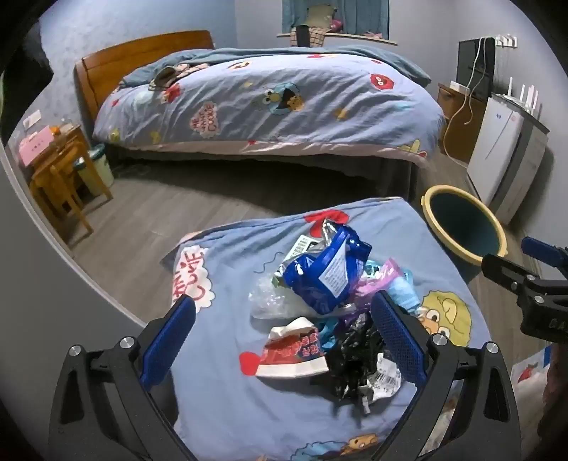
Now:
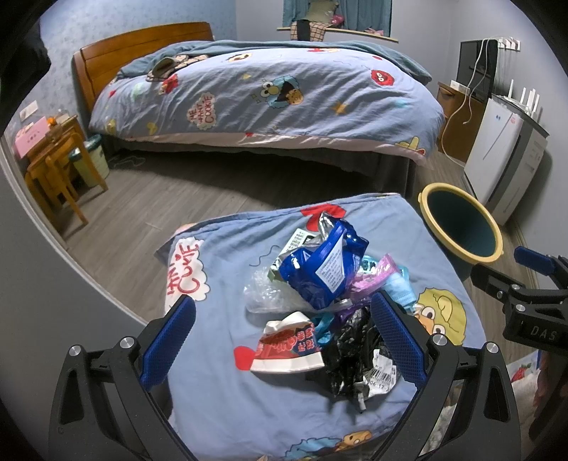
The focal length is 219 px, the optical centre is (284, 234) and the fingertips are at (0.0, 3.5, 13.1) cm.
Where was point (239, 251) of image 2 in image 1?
[244, 258]
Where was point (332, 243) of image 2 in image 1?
[335, 248]
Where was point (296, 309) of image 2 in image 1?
[301, 315]
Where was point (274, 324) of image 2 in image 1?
[279, 329]
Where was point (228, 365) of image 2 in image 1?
[234, 370]
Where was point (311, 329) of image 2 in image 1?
[315, 334]
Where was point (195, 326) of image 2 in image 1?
[198, 329]
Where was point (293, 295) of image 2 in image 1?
[297, 300]
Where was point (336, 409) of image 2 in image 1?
[341, 413]
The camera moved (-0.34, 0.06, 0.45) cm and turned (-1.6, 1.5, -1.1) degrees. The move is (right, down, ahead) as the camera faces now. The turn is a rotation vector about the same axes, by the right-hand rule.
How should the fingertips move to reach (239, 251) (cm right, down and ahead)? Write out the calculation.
Match in image 1: (244, 258)
Lens distortion: small
With the camera's turn undone = (244, 258) rotated by (1.6, -1.5, 1.1) degrees = (238, 251)
Disparity in x = 238 − 239 = -1 px, too small to triangulate
Depth by eye ≈ 37.6 cm
Right of the camera = (x − centre x) × depth / focal length = (239 − 284) × 37.6 / 219 = -7.7 cm
Down from the camera = (y − centre y) × depth / focal length = (251 − 234) × 37.6 / 219 = 2.9 cm
From the fingertips = (right, down, depth) − fingertips = (-7.7, 2.9, 37.6) − (0.0, 3.5, 13.1) = (-7.7, -0.6, 24.5) cm
Between the fingers? no
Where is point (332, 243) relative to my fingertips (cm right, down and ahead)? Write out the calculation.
Match in image 1: (335, 248)
Lens distortion: small
With the camera's turn undone = (335, 248) rotated by (1.6, -1.5, 1.1) degrees = (329, 243)
Disparity in x = 329 − 332 = -3 px, too small to triangulate
Depth by eye ≈ 28.0 cm
Right of the camera ≈ 6.3 cm
Down from the camera ≈ 1.2 cm
From the fingertips = (right, down, depth) − fingertips = (6.3, 1.2, 28.0) − (0.0, 3.5, 13.1) = (6.3, -2.3, 14.9) cm
Between the fingers? no
